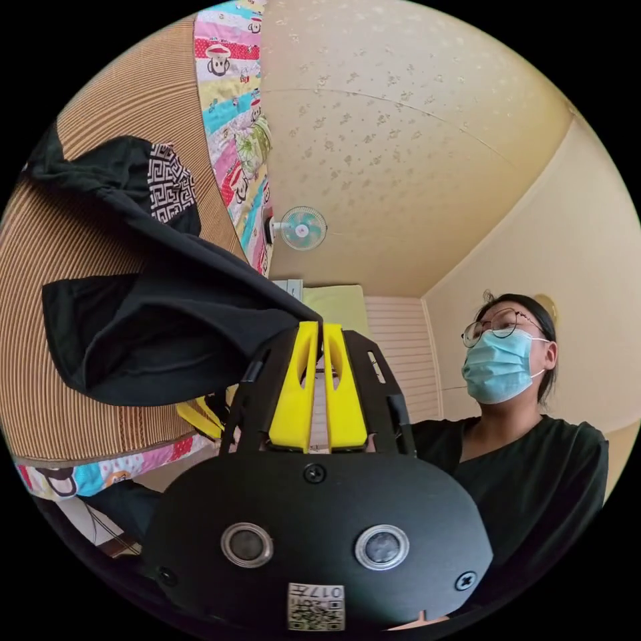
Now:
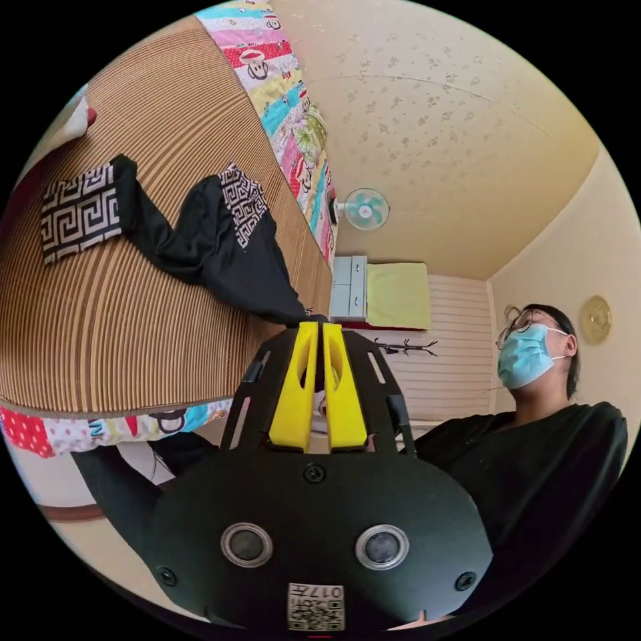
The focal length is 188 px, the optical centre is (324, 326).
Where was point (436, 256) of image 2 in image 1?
[371, 278]
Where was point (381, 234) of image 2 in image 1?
[317, 256]
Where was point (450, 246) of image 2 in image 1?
[385, 266]
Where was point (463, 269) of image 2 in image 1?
[397, 289]
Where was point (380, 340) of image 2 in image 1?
hidden
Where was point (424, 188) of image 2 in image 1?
[362, 209]
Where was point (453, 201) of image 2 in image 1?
[388, 221]
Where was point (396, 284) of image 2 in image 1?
[332, 307]
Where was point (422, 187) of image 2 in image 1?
[360, 207]
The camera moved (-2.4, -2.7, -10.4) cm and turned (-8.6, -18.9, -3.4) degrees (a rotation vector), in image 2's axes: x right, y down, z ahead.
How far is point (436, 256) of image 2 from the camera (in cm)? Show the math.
In image 1: (371, 278)
Lens distortion: too large to triangulate
Depth ≈ 215.5 cm
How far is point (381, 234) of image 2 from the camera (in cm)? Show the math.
In image 1: (317, 256)
Lens distortion: too large to triangulate
Depth ≈ 191.6 cm
